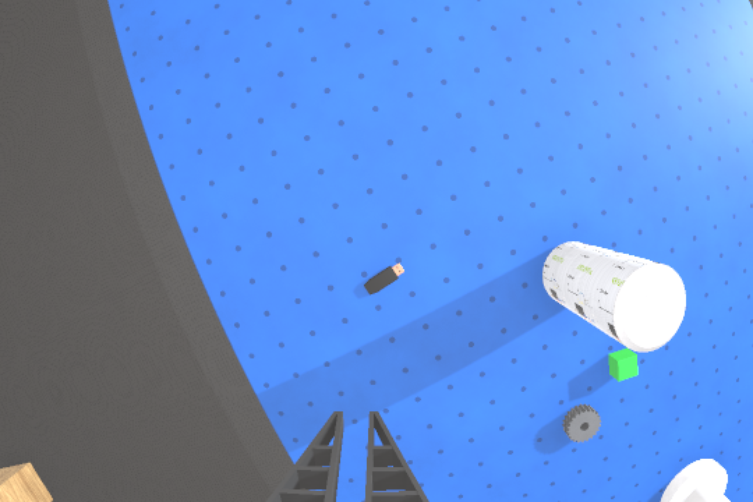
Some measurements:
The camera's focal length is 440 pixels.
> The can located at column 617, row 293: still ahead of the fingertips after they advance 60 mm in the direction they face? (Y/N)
Y
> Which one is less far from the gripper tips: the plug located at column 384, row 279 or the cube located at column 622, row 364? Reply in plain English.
Closest is the plug.
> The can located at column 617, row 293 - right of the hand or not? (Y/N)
Y
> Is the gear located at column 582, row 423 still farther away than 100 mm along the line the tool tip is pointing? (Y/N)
Y
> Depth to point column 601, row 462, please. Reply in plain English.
It's about 368 mm away.
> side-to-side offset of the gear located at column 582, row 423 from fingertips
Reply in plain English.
It's 191 mm to the right.
